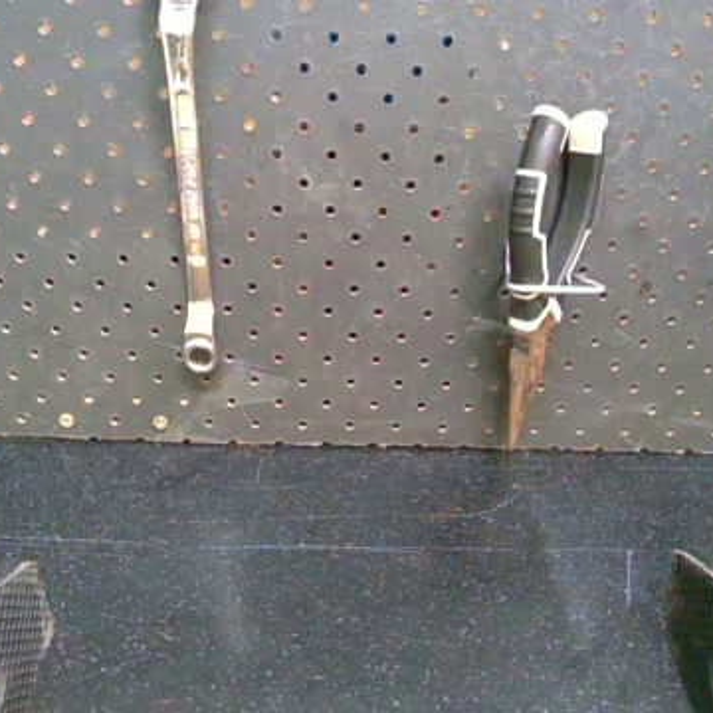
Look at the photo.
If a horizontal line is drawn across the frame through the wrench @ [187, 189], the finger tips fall below it.
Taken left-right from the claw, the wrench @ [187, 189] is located 8.6 cm to the left.
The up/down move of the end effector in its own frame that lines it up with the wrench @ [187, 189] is 1.1 cm up.
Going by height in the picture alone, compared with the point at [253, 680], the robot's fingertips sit higher.
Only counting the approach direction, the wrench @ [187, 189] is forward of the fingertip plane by 22.7 cm.
